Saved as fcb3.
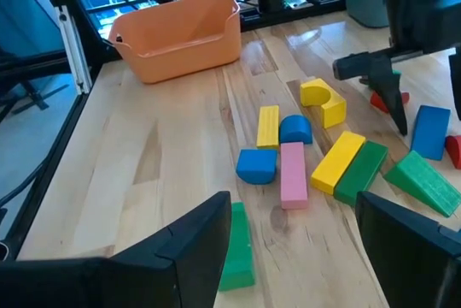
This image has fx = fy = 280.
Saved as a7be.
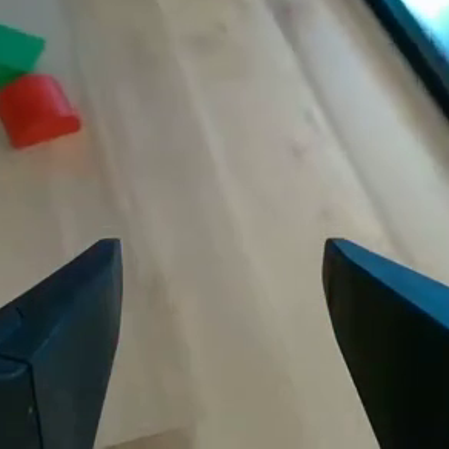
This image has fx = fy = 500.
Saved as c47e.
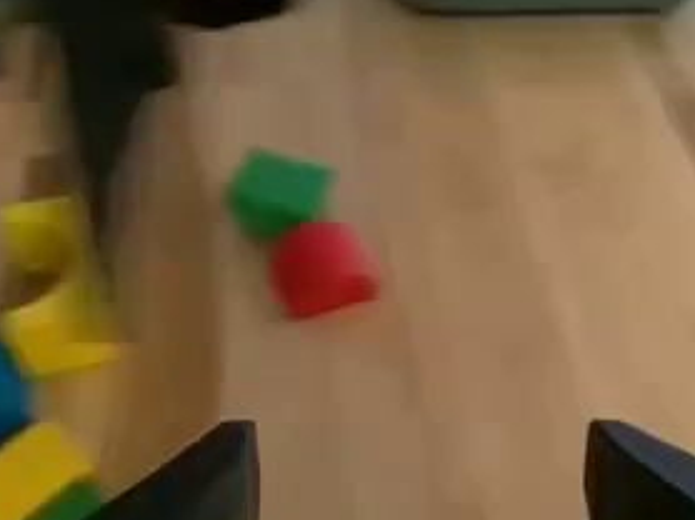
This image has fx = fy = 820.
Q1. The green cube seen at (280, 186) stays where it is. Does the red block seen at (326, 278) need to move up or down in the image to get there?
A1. Up

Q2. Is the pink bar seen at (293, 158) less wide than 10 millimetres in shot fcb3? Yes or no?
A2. No

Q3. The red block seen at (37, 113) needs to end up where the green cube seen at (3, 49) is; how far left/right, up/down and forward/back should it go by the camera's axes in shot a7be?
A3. Left: 23 millimetres, up: 36 millimetres, forward: 15 millimetres

